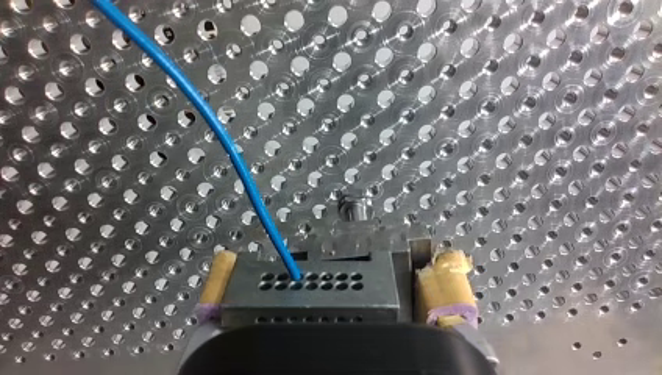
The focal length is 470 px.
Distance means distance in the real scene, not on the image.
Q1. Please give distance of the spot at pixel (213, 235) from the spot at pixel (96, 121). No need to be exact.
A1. Approximately 3 inches.

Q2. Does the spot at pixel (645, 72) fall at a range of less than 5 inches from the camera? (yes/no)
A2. No.

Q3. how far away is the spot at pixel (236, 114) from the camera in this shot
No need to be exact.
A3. Approximately 9 inches.

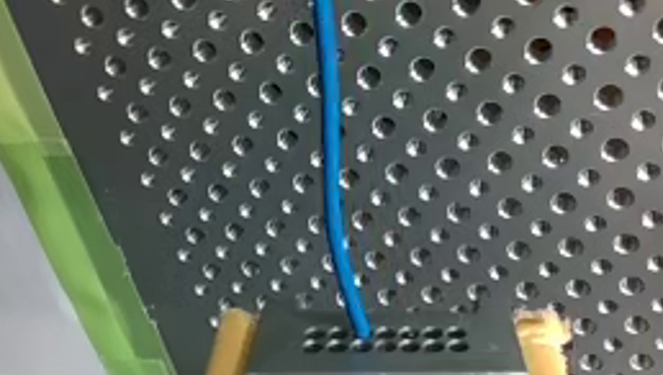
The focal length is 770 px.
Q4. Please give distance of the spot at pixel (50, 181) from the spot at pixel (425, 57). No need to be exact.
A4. Approximately 7 inches.

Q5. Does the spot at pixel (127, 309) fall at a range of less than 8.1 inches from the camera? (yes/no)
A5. No.

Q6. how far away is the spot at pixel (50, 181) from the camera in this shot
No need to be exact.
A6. Approximately 14 inches.

